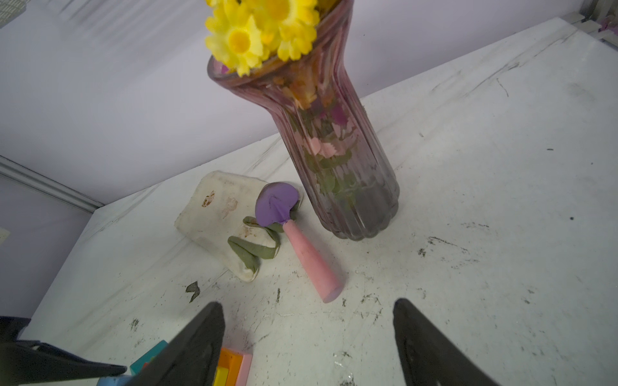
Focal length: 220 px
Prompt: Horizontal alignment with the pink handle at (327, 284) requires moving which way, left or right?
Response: right

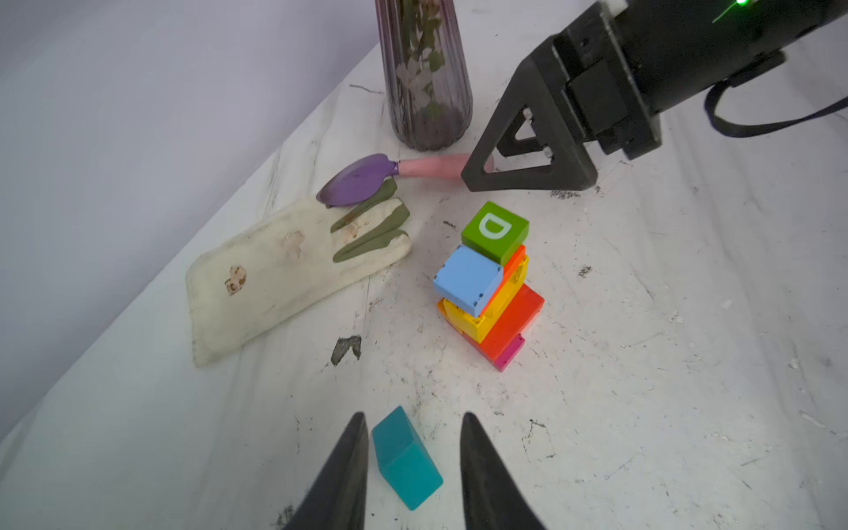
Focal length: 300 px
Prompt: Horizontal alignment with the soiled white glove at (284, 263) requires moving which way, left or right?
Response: left

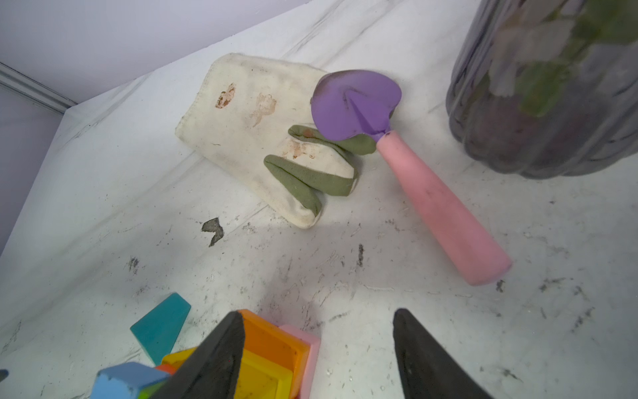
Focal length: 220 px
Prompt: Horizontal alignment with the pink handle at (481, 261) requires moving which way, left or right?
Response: right

